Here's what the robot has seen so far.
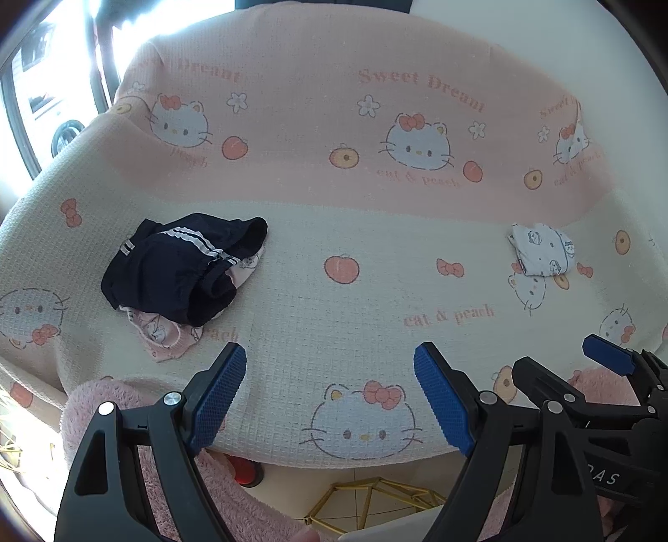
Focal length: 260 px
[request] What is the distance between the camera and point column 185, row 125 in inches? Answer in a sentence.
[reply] From the viewpoint of this photo, point column 185, row 125 is 17.9 inches away.
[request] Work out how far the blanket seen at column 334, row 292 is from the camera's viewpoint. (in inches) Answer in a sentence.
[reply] Seen from the camera, the blanket seen at column 334, row 292 lies at a depth of 14.9 inches.
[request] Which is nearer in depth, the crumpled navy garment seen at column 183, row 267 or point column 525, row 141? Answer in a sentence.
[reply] Between the crumpled navy garment seen at column 183, row 267 and point column 525, row 141, the one closer to the camera is the crumpled navy garment seen at column 183, row 267.
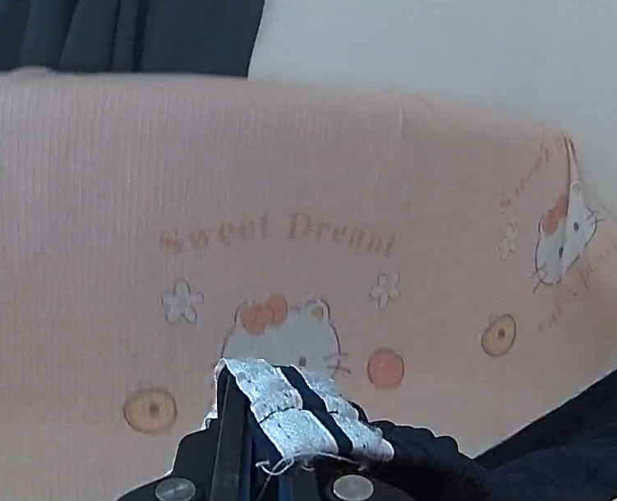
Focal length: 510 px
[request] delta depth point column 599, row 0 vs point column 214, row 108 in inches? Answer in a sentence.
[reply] Behind point column 214, row 108, at a greater camera distance, sits point column 599, row 0, by 5.9 inches.
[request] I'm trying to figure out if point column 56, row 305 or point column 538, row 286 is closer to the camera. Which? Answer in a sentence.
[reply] Of point column 538, row 286 and point column 56, row 305, the one nearer the lens is point column 56, row 305.
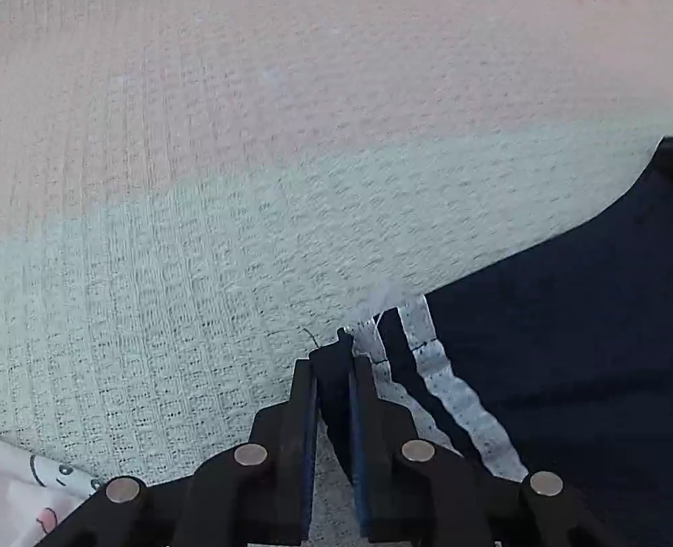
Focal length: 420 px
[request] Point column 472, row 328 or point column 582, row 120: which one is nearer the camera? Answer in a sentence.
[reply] Of point column 582, row 120 and point column 472, row 328, the one nearer the lens is point column 472, row 328.
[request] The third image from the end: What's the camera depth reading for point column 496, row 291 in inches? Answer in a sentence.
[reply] Along the camera's viewing axis, point column 496, row 291 is 15.7 inches out.
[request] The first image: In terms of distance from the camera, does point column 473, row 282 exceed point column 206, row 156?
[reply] no
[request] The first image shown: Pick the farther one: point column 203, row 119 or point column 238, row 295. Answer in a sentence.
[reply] Of point column 203, row 119 and point column 238, row 295, the one with the larger depth is point column 203, row 119.
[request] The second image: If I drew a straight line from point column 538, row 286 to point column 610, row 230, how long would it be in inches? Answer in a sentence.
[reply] The distance from point column 538, row 286 to point column 610, row 230 is 6.4 inches.
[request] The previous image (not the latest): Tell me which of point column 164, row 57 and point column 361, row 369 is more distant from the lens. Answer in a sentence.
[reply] Of the two, point column 164, row 57 and point column 361, row 369, the farther is point column 361, row 369.
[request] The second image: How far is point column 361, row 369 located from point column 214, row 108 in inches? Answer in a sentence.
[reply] The 3D distance between point column 361, row 369 and point column 214, row 108 comes to 17.6 inches.
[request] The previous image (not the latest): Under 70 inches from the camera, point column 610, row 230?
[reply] yes
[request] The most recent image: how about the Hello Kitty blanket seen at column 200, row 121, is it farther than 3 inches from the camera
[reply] yes
